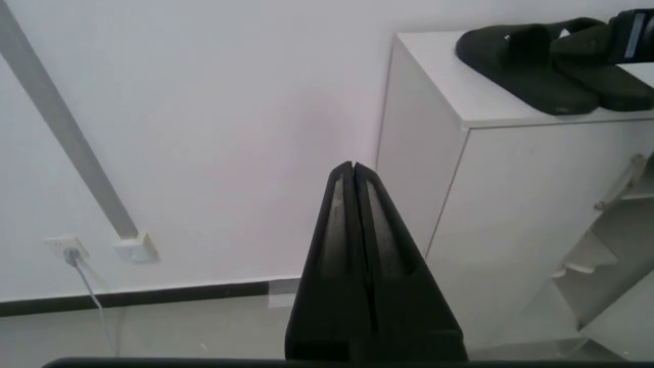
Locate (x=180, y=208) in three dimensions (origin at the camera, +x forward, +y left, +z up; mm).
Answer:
(674, 293, -41)

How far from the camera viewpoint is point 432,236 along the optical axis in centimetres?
40.3

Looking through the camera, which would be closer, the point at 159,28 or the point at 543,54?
the point at 543,54

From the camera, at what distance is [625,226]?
0.62m

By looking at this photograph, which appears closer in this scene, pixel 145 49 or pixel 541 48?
pixel 541 48

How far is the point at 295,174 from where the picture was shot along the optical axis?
2.116ft

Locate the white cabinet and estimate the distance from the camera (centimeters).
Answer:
[512,194], 36.9 centimeters

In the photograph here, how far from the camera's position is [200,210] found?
0.68 metres

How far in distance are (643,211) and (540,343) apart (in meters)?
0.38

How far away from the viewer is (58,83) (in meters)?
0.49

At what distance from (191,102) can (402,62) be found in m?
0.33

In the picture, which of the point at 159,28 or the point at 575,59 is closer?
the point at 575,59

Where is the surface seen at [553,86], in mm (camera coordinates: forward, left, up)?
(328, -227, 101)

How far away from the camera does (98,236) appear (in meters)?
0.71

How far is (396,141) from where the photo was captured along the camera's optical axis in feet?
1.68

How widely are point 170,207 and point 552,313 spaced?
2.905ft

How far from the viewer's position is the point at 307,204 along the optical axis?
2.309ft

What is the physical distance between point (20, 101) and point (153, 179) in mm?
216
